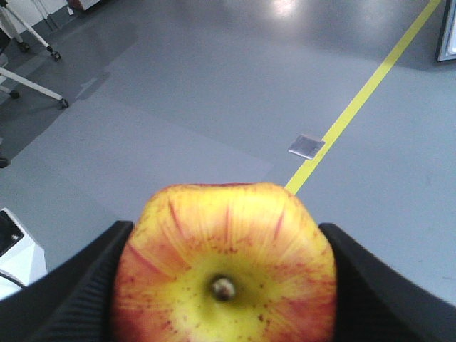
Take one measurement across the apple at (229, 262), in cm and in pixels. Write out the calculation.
Physical span ≈ 5.9 cm
Endpoints: (119, 262), (334, 262)
Span in the image = 334 - 119 = 215 px
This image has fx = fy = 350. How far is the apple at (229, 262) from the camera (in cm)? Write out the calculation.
Distance from the camera = focal length * physical span / span in the image = 350 * 5.9 / 215 = 9.6 cm
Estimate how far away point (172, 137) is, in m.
1.793
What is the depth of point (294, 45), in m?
2.089
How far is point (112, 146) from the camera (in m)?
1.863
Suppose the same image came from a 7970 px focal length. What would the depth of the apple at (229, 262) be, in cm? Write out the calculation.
Distance from the camera = focal length * physical span / span in the image = 7970 * 5.9 / 215 = 218.7 cm
